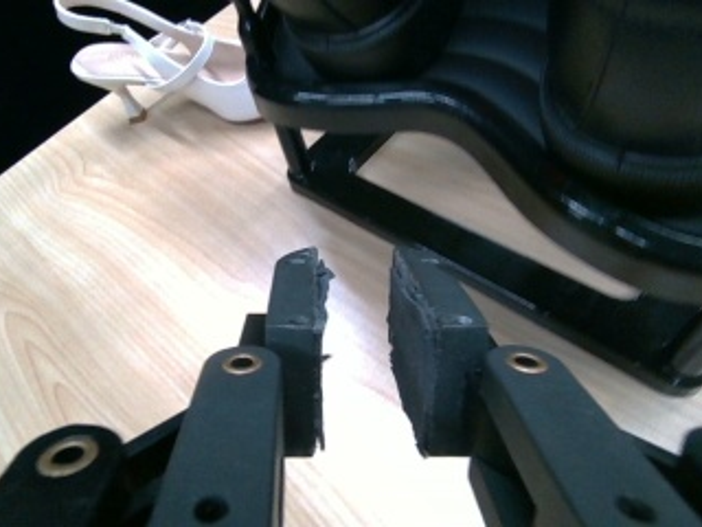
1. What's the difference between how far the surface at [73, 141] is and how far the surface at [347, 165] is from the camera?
11.0 centimetres
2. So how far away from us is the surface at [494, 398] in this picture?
7.1 centimetres
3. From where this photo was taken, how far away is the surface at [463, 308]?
8.3 centimetres
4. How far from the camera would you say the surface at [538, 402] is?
6.5 centimetres
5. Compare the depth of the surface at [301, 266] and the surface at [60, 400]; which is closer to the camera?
the surface at [301, 266]
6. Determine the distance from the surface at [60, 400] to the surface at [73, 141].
27.8 centimetres
